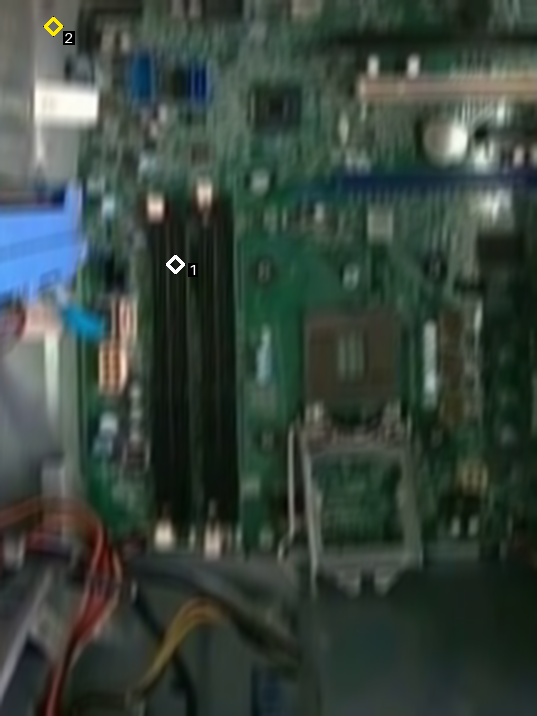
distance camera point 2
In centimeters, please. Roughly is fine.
41
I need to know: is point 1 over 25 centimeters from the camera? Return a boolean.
True
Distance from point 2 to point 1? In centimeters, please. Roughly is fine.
12
